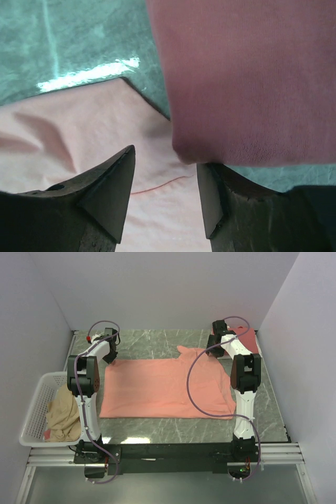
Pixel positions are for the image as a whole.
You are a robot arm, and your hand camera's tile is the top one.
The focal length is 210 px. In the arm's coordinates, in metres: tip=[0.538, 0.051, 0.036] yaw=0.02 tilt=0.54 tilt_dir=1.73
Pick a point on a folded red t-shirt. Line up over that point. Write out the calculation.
Folded red t-shirt: pixel (247, 79)
Where the gripper would land: (167, 141)
Error right in the picture ~ 0.046 m
Error up in the picture ~ 0.054 m
Picture right, in the arm's axes = (cos(yaw), sin(yaw)) = (cos(0.02), sin(0.02)) = (1.000, 0.020)
Picture up, in the arm's axes = (-sin(yaw), cos(yaw)) = (-0.020, 1.000)
Move = error right * picture right + error up * picture up = 0.046 * (1.000, 0.020) + 0.054 * (-0.020, 1.000) = (0.045, 0.055) m
New position = tip + move = (0.538, 0.051) + (0.045, 0.055) = (0.583, 0.106) m
Length of the move = sqrt(0.045**2 + 0.055**2) = 0.071 m
Already lined up (within 0.02 m)? 0.071 >= 0.02, so no
